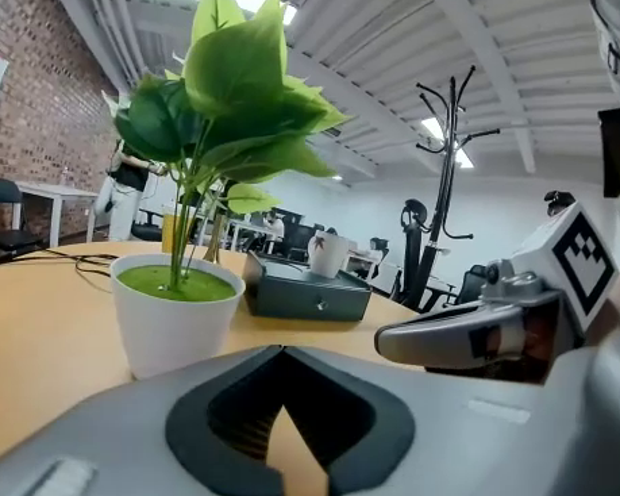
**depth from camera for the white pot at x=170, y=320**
0.10 metres

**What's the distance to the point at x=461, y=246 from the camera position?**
3.11 metres

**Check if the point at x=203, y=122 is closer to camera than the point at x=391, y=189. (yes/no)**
yes

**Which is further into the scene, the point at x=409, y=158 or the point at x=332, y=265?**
the point at x=409, y=158

